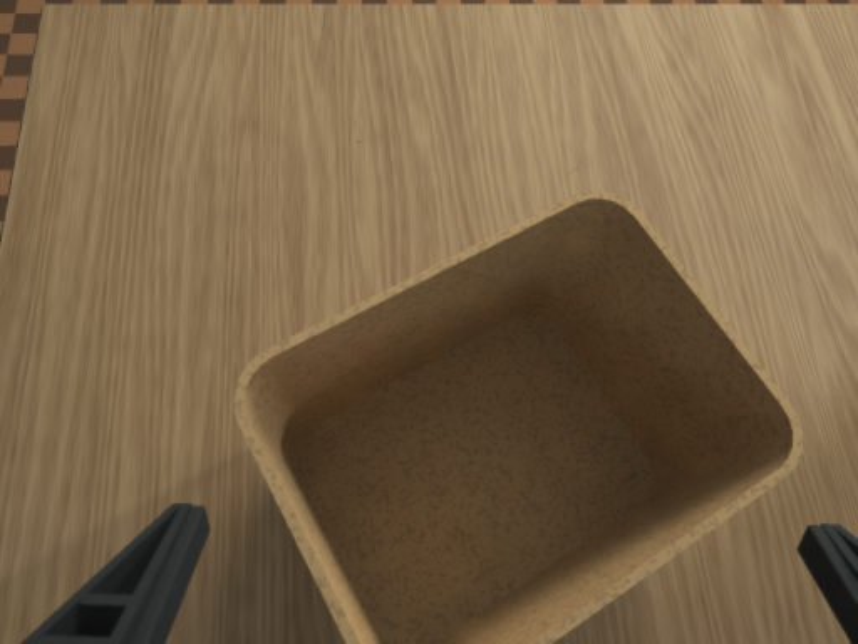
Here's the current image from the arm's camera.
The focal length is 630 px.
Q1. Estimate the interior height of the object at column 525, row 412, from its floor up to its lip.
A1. 8 centimetres.

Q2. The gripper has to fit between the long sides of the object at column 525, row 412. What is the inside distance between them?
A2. 8 centimetres.

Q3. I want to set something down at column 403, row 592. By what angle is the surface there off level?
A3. 0 deg.

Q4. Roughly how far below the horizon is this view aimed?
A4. 68 deg.

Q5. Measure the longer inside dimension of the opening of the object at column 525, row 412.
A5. 11 centimetres.

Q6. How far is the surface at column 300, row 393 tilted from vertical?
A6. 0 deg.

